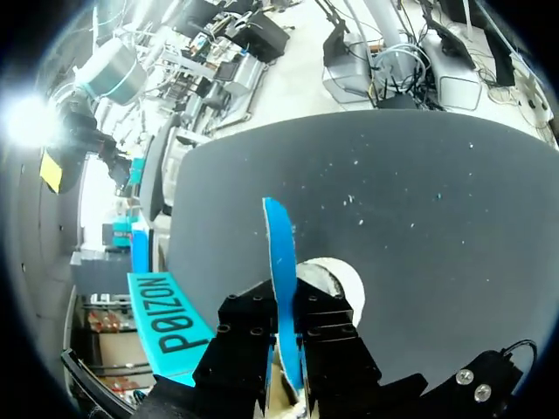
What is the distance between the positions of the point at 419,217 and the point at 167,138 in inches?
49.56

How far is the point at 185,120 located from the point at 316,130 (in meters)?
3.187

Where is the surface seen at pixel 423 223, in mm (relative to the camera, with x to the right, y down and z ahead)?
(118, 7, 125)

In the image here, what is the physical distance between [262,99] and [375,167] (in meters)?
1.697

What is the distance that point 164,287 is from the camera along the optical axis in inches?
16.31

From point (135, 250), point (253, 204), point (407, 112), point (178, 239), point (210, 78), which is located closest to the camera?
point (407, 112)

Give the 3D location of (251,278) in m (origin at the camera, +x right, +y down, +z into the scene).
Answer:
(-0.048, 0.092, 0.249)

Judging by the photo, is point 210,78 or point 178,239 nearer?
point 178,239

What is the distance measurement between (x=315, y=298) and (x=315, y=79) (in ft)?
4.849

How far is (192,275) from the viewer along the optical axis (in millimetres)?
382

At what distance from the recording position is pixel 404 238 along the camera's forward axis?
0.442 feet

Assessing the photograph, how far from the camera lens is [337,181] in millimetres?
182

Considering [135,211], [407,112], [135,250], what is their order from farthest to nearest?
[135,211] > [135,250] > [407,112]

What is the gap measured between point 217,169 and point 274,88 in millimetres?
1482

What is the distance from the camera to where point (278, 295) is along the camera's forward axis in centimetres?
8.9

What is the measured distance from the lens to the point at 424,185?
0.414 ft

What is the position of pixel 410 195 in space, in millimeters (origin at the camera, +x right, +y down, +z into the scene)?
(110, -17, 134)

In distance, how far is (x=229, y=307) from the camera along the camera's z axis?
78 millimetres

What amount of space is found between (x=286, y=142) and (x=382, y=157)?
0.418ft

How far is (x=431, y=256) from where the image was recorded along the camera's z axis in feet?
0.382

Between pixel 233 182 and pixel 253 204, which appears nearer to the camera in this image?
pixel 253 204

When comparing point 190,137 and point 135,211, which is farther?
point 135,211

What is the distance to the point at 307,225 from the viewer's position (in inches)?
7.89
